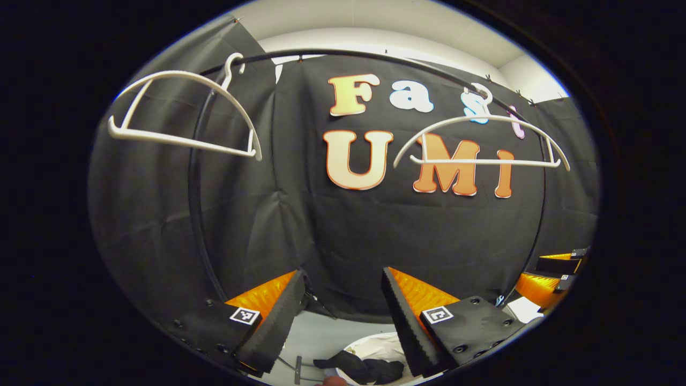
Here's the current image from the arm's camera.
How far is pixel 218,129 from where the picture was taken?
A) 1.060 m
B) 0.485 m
B
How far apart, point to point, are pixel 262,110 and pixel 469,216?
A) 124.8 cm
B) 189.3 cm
A
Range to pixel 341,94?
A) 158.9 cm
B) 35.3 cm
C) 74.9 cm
C
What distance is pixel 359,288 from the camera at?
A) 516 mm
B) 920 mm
B
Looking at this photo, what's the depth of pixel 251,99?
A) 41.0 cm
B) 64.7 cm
B
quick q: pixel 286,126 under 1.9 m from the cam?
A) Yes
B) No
A
